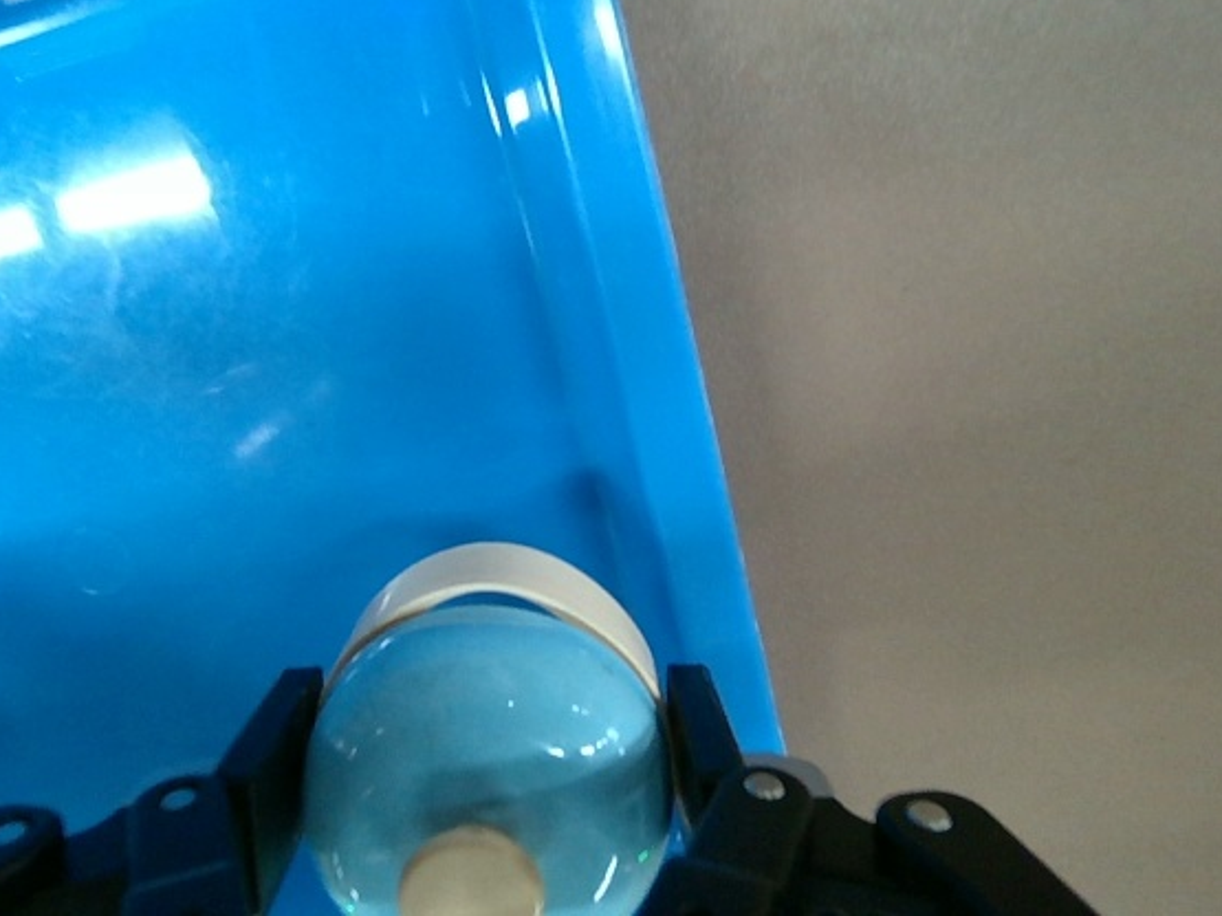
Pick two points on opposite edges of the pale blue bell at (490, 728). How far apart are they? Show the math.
True size: about 5.4 cm
Edge pixels: (313, 728), (666, 728)
Size in the image = 666 - 313 = 353 px
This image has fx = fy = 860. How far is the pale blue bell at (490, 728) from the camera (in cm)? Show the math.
Distance = focal length * true size / size in the image = 860 * 5.4 / 353 = 13.2 cm
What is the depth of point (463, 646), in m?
0.13
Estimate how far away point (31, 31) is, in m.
0.16
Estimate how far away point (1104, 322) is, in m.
0.17
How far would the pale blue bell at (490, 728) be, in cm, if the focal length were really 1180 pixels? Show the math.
Distance = focal length * true size / size in the image = 1180 * 5.4 / 353 = 18.1 cm
